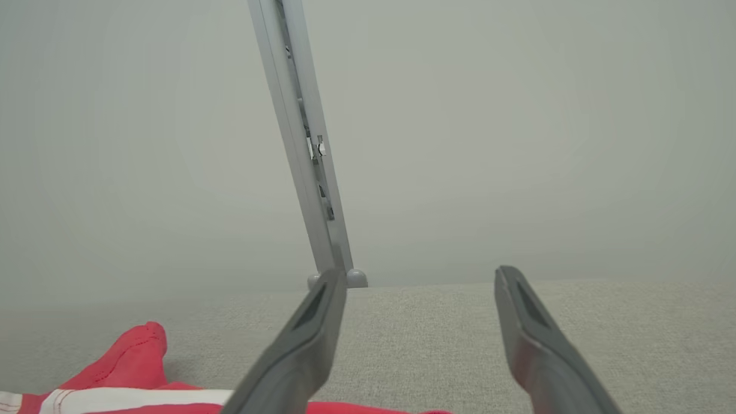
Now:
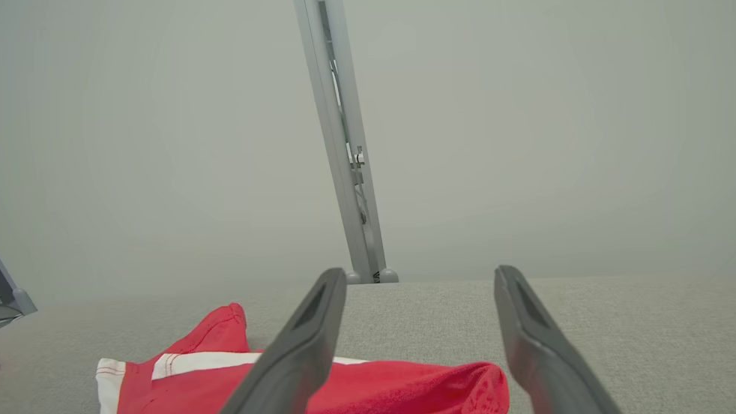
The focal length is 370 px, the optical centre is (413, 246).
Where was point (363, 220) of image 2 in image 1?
[330, 217]
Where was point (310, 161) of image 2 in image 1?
[265, 152]
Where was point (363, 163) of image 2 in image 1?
[325, 156]
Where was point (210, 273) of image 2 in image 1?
[160, 276]
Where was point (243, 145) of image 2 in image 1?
[189, 135]
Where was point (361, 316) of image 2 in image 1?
hidden
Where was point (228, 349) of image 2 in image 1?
[133, 383]
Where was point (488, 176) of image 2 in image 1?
[461, 169]
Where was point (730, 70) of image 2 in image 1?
[716, 56]
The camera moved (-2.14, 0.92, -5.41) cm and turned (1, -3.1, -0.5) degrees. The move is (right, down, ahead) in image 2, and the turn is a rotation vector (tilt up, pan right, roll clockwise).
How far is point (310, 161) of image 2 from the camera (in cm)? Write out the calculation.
In image 1: (265, 152)
Lens distortion: small
Without the rotation = (265, 152) rotated by (-1, 3.1, 0.5) degrees = (289, 159)
Disparity in x = 289 - 310 = -21 px
Pixels from centre = 289 - 413 = -124 px
Depth = (focal length * move right - pixels from centre * move ahead) / disparity = (370 * (-2.14) - (-124) * (-5.41)) / (-21) = (-791.8 - 670.84) / (-21) = -1462.64 / (-21) = 69.6 cm
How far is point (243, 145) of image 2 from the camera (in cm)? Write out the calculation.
In image 1: (189, 135)
Lens distortion: small
Without the rotation = (189, 135) rotated by (-1, 3.1, 0.5) degrees = (217, 143)
Disparity in x = 217 - 243 = -26 px
Pixels from centre = 217 - 413 = -196 px
Depth = (focal length * move right - pixels from centre * move ahead) / disparity = (370 * (-2.14) - (-196) * (-5.41)) / (-26) = (-791.8 - 1060.36) / (-26) = -1852.16 / (-26) = 71.2 cm
